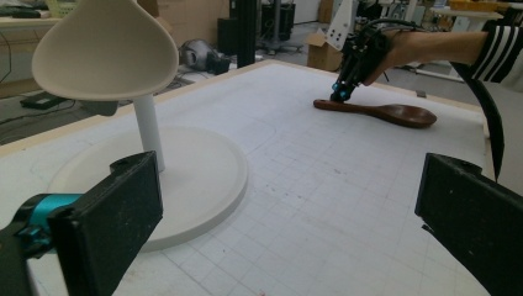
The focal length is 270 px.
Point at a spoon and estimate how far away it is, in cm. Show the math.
Position in the image: (406, 115)
Edges: (315, 100), (435, 120)
Size in the image = √((435 - 315)² + (120 - 100)²) = 122 px
Physical size ≈ 20.9 cm
Depth = focal length · physical size / size in the image = 270 · 20.9 / 122 = 46.3 cm
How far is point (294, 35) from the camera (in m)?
4.880
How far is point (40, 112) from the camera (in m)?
1.776
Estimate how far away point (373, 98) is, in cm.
57.1
